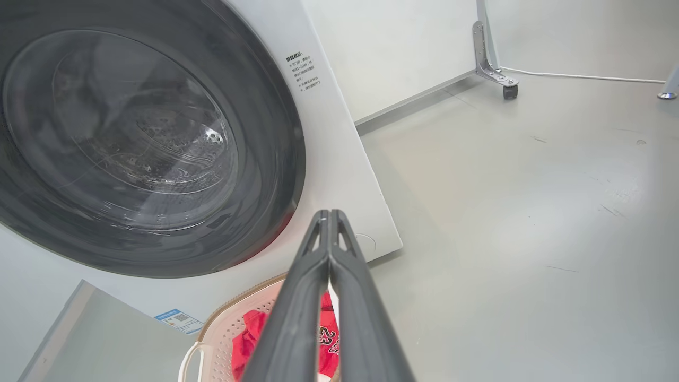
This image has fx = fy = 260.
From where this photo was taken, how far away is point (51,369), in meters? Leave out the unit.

0.859

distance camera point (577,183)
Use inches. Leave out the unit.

21.9

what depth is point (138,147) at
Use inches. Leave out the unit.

16.2

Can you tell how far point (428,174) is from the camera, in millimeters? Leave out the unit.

787

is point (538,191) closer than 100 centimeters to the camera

Yes.

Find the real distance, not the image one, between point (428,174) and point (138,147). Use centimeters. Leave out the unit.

69.8

